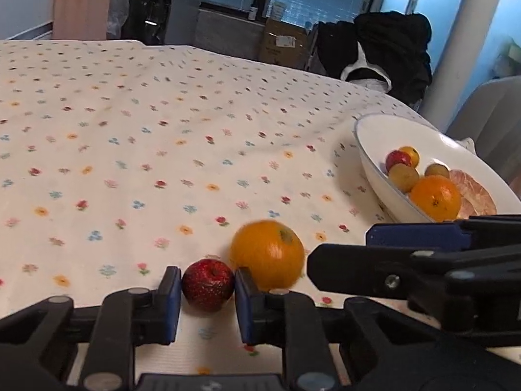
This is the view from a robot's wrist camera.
Measured from the camera, the small dark-red apple-like fruit is 14.7 cm away.
Side to side, the width of the small dark-red apple-like fruit is about 2.2 cm.
